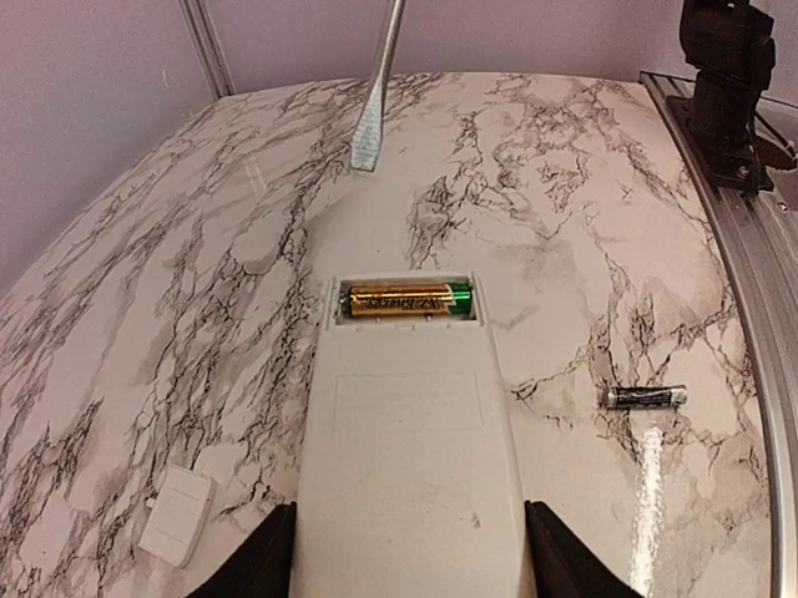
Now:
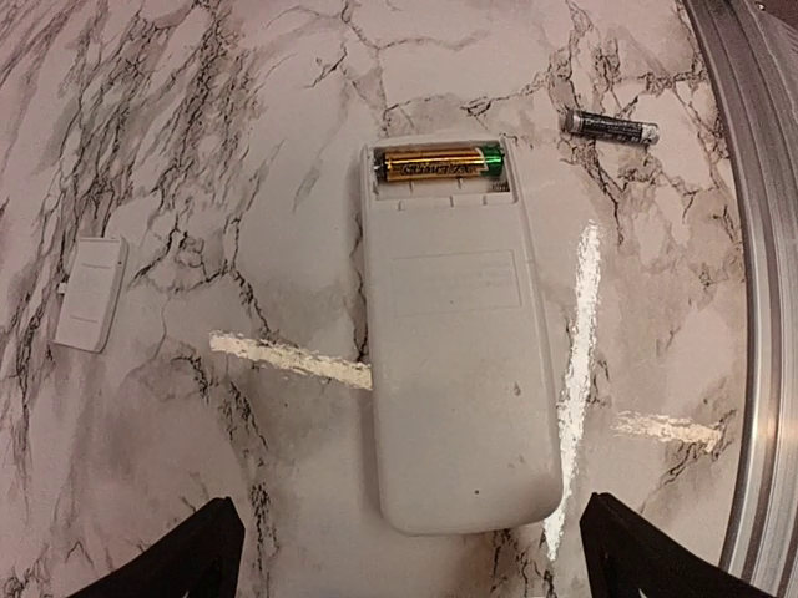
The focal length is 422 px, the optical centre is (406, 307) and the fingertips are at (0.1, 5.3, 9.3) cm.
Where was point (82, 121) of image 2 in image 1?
[177, 350]
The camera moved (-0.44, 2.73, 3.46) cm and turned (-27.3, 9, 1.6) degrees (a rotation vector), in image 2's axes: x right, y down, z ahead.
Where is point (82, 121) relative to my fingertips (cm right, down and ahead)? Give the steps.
Match in image 1: (177, 350)
Lens distortion: too large to triangulate
Depth ~ 17.2 cm
Right of the camera ~ -18.2 cm
Down from the camera ~ -10.5 cm
Offset = (right, down, depth) - fingertips = (-18.2, -10.5, 17.2) - (0.1, 5.3, 9.3) = (-18.3, -15.8, 7.9) cm
Between the fingers? no
